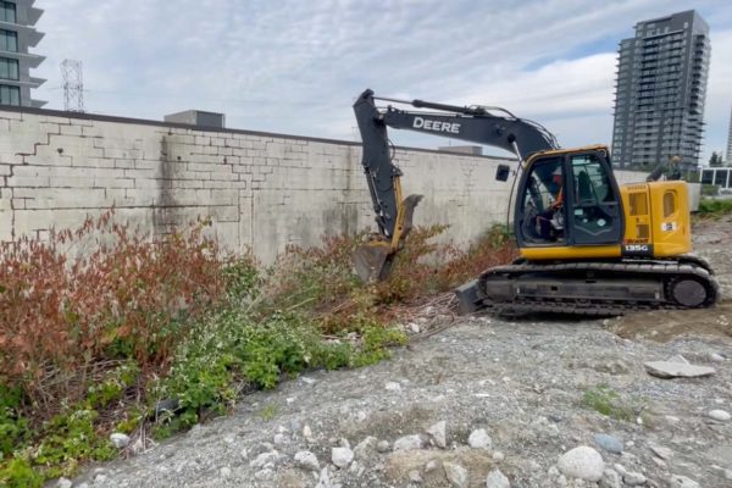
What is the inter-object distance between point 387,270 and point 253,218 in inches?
82.6

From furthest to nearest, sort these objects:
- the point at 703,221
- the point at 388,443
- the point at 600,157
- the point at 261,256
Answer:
the point at 703,221, the point at 261,256, the point at 600,157, the point at 388,443

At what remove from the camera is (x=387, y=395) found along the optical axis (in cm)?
378

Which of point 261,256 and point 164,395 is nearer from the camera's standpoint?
point 164,395

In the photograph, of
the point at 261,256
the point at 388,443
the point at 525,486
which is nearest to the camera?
the point at 525,486

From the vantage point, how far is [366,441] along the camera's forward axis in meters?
3.08

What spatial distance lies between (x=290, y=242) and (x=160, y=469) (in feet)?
15.7

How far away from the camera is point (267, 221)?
7250mm

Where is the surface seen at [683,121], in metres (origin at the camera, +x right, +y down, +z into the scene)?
(6.67, -2.57, 10.10)

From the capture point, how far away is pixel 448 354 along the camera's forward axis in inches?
196

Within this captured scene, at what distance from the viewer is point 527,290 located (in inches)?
252

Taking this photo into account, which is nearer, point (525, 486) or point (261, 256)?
point (525, 486)

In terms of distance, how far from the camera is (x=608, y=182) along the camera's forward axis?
5.93 metres

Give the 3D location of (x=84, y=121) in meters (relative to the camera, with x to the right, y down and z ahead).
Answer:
(-3.11, -1.36, 5.33)

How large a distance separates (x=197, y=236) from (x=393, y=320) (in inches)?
106

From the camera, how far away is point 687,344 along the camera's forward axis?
16.3 ft

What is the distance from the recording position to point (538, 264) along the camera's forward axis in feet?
21.5

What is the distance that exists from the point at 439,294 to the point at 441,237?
9.95 feet

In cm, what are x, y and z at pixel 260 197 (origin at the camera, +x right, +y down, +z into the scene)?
(-157, -70, 715)

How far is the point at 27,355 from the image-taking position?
11.2 feet

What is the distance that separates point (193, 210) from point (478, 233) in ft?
24.8

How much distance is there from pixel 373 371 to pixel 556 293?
2.98m

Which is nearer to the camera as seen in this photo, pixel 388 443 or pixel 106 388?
pixel 388 443
